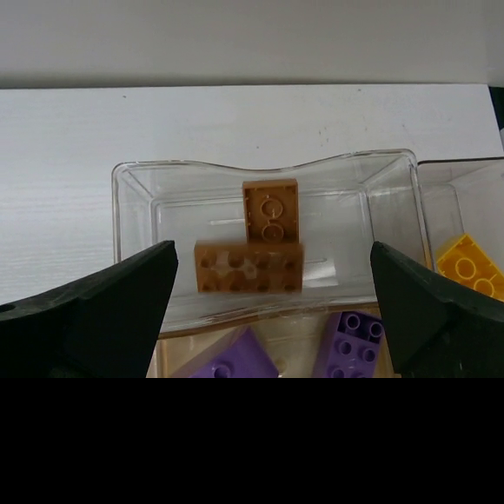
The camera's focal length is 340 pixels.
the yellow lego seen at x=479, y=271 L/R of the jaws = right
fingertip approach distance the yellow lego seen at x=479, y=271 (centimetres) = 2.4
